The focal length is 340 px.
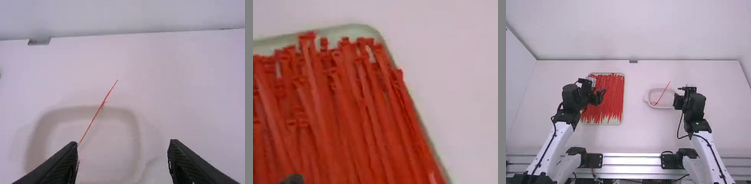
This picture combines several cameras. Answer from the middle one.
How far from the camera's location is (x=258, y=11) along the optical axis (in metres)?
0.415

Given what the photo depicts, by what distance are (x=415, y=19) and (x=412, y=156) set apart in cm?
19.0

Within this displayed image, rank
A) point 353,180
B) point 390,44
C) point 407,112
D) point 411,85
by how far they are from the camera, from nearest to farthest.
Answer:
1. point 353,180
2. point 407,112
3. point 411,85
4. point 390,44

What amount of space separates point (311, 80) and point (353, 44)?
0.071m

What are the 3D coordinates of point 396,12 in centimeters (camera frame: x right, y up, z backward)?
(2.7, 10.3, -44.0)

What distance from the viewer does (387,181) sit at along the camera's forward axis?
1.031ft

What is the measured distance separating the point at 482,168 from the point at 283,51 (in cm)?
24.2

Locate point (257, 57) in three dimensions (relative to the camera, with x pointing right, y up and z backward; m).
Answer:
(-0.121, 0.036, -0.365)

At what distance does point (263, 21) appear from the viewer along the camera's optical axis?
40.7 cm

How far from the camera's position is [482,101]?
38.1cm

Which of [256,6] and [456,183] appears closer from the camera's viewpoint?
[456,183]

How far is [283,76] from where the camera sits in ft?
1.177

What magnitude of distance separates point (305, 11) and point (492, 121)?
0.257 metres

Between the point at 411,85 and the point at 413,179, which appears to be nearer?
the point at 413,179

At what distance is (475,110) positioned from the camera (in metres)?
0.373

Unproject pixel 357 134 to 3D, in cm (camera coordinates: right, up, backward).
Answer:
(-1.6, -4.0, -33.4)

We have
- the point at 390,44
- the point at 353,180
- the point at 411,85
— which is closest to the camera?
the point at 353,180

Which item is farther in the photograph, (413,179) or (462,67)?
(462,67)

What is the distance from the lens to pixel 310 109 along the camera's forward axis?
0.340m

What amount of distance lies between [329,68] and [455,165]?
0.163 metres

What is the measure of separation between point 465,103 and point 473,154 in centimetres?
6.0

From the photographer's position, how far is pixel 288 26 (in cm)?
40.7

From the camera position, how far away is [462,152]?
344 mm
